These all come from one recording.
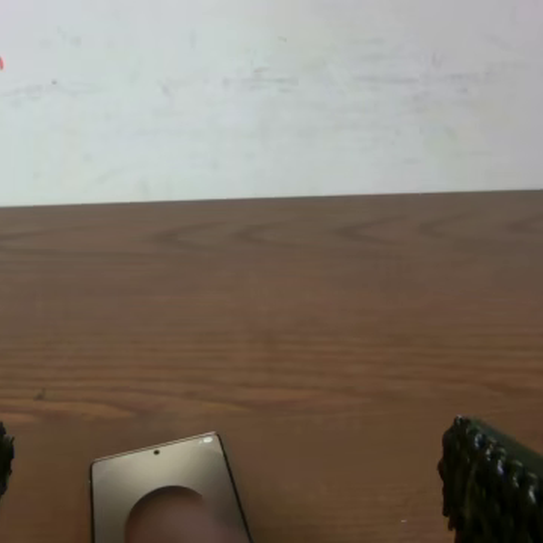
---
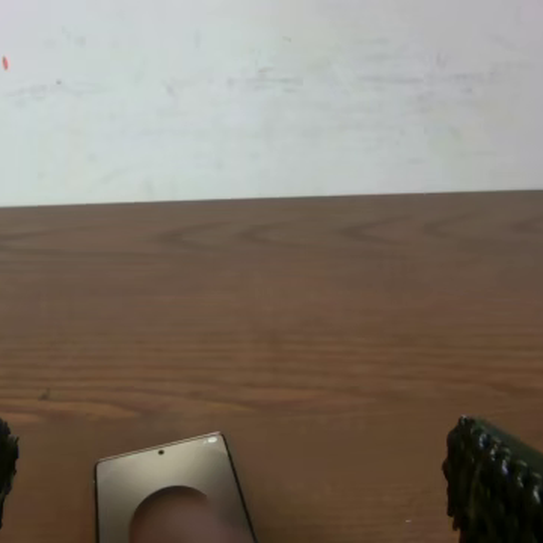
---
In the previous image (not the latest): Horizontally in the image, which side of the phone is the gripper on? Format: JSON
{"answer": "right"}

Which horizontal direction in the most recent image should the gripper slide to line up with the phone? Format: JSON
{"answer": "left"}

